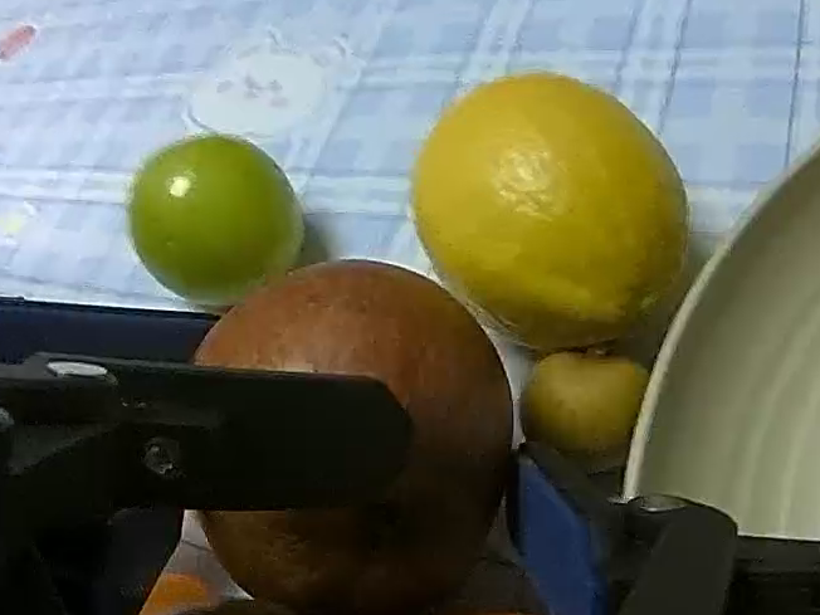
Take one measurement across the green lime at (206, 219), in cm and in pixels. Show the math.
Real size ≈ 4.4 cm
Edge pixels: (140, 261), (283, 172)
Size in the image = √((283 − 140)² + (261 − 172)²) = 168 px
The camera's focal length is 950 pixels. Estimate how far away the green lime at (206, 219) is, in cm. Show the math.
Depth = focal length × real size / size in the image = 950 × 4.4 / 168 = 24.9 cm
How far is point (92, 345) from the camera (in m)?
0.175
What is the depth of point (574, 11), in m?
0.276
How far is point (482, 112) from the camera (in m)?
0.194
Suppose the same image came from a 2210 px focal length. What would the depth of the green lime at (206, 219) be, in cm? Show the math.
Depth = focal length × real size / size in the image = 2210 × 4.4 / 168 = 57.9 cm
